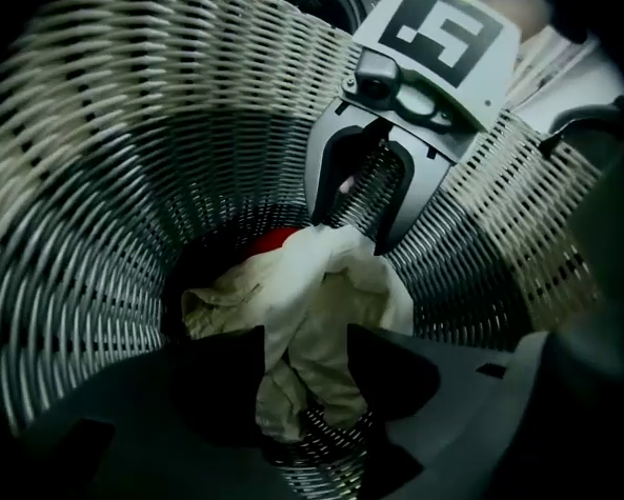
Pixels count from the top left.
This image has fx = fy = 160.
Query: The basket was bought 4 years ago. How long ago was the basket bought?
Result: It was bought 4 years ago.
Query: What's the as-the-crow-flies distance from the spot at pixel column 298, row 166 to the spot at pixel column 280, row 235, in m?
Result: 0.123
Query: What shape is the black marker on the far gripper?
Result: It's a square with a white pattern inside.
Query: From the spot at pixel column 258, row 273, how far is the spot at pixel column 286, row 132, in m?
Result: 0.201
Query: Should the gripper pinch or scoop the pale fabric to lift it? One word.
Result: Pinch
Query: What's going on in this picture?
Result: Two robot grippers are reaching into a woven basket that holds crumpled pale fabric and something red.
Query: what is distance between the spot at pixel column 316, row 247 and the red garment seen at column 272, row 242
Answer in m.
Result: 0.095
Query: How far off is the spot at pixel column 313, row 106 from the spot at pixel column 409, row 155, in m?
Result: 0.162
